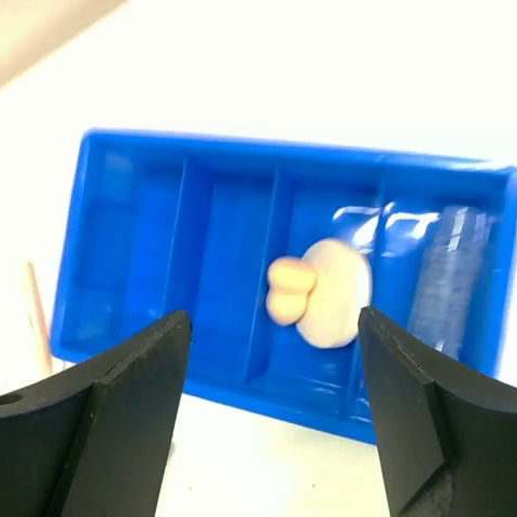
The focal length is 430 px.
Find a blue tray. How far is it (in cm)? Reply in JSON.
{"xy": [182, 220], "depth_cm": 36.8}
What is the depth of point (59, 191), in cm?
46.9
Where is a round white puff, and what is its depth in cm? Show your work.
Location: (343, 291)
Endpoints: (330, 346), (340, 240)
Span in pixels = √((340 - 330)² + (346 - 240)²) = 106 px
Actual span ≈ 8.2 cm
Distance from the camera = focal length × actual span / span in pixels = 430 × 8.2 / 106 = 33.3 cm
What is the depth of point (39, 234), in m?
0.474
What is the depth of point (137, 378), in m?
0.098
